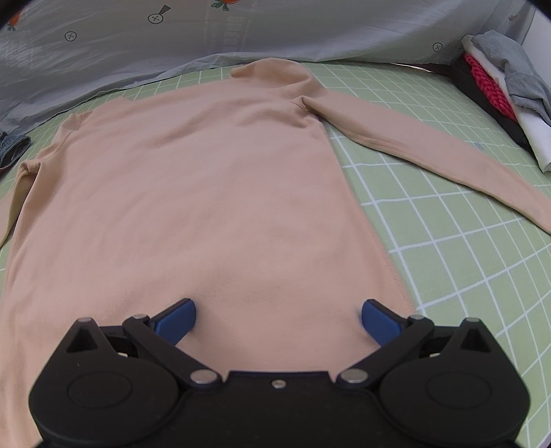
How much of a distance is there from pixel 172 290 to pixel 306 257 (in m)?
0.093

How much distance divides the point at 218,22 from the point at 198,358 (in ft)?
1.615

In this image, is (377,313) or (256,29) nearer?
(377,313)

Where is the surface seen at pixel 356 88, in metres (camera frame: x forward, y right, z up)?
(0.348, 0.121, 0.242)

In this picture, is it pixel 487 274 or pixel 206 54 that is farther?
pixel 206 54

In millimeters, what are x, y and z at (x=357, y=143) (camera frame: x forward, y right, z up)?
(254, 82, 102)

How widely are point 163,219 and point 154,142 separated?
12.4 centimetres

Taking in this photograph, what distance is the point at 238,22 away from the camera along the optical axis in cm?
33.0

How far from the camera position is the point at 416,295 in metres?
0.161

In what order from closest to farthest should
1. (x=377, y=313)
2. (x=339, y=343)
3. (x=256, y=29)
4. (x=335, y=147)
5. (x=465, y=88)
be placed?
1. (x=377, y=313)
2. (x=339, y=343)
3. (x=335, y=147)
4. (x=256, y=29)
5. (x=465, y=88)

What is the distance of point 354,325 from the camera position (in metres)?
0.150

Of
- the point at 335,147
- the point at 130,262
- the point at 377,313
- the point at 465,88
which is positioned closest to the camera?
the point at 377,313

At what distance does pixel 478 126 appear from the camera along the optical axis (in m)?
0.325

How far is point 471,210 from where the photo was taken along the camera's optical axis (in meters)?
0.208

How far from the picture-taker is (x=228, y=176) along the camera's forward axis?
0.216 meters

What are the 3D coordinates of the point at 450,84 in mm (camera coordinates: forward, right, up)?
(451, 425, 388)

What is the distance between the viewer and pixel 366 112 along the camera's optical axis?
0.296 meters

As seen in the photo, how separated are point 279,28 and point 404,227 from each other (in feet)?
1.378

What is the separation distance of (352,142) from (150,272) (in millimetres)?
230

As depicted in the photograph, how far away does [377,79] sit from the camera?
0.383 meters

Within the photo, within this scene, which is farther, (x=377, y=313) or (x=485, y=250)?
(x=485, y=250)

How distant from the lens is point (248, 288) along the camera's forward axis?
0.160 meters

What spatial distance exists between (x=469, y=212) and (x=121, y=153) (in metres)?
0.385
